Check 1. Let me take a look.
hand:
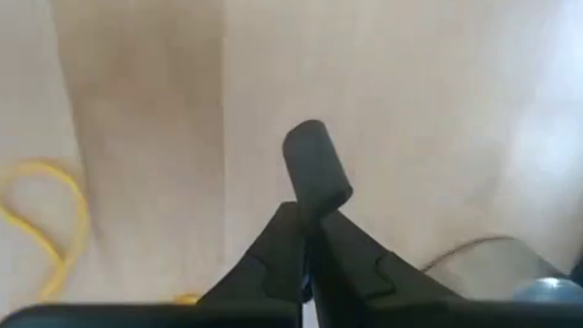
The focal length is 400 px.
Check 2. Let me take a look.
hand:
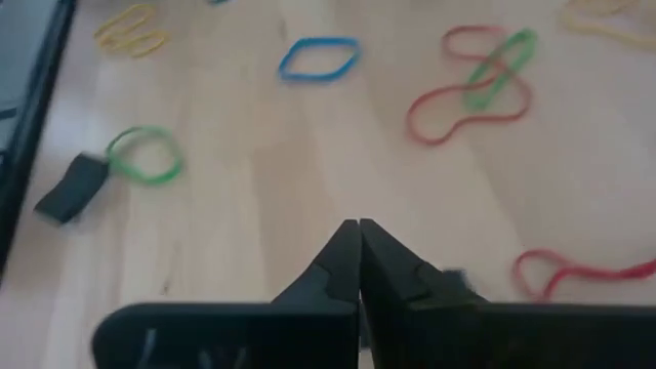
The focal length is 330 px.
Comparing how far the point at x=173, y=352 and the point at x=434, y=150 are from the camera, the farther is the point at x=434, y=150.
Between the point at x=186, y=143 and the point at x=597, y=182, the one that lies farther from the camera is the point at x=186, y=143.
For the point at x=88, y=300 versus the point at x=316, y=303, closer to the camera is the point at x=316, y=303.
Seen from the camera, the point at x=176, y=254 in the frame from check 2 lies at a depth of 8 in.
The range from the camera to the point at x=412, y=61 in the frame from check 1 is 6 in.
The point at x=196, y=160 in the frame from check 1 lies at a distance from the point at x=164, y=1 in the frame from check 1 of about 2 in.
